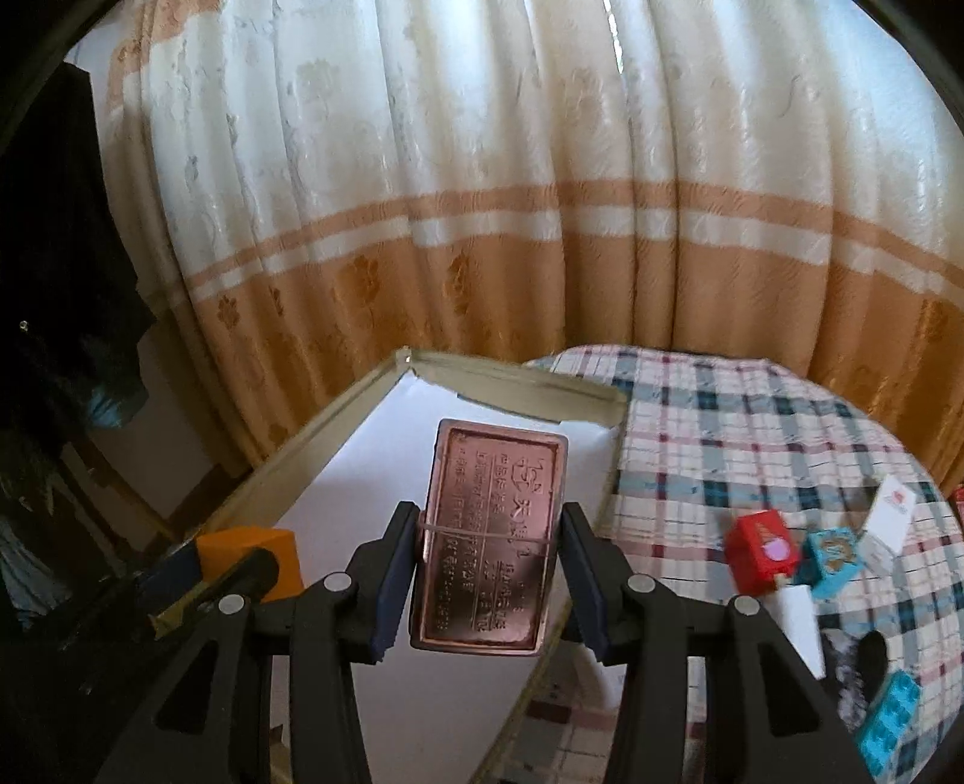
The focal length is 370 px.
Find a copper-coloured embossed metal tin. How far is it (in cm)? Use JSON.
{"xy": [483, 578], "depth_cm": 10.1}
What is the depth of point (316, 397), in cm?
68.3
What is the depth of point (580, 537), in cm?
9.5
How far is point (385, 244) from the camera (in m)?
0.518
